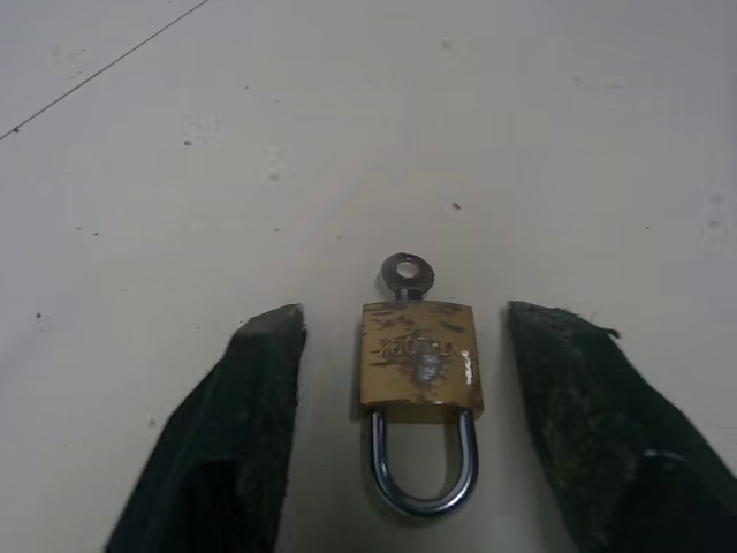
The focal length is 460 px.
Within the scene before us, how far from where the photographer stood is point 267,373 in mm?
73

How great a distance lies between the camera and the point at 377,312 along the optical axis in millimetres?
96

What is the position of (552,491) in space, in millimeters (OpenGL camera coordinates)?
(33, -39, -82)

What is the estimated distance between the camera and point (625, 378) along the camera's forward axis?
0.068 meters

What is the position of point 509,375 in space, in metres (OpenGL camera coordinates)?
(0.030, -0.021, -0.096)

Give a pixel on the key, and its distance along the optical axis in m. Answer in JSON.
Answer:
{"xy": [405, 274], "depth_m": 0.107}

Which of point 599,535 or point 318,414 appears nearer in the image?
point 599,535

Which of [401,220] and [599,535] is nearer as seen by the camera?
[599,535]

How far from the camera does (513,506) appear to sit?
0.082m

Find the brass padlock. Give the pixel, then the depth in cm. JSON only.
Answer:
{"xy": [417, 368], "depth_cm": 8.7}

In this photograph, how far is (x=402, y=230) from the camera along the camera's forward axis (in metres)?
0.119

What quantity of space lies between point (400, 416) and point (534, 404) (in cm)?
2.6

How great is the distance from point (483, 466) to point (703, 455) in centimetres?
3.6

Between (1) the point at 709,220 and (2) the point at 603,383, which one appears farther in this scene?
(1) the point at 709,220

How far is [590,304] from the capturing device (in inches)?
4.05

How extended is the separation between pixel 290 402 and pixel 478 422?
38 mm

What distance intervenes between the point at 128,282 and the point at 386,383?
71mm

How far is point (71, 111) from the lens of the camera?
159 millimetres

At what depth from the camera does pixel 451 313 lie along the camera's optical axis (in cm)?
9.4
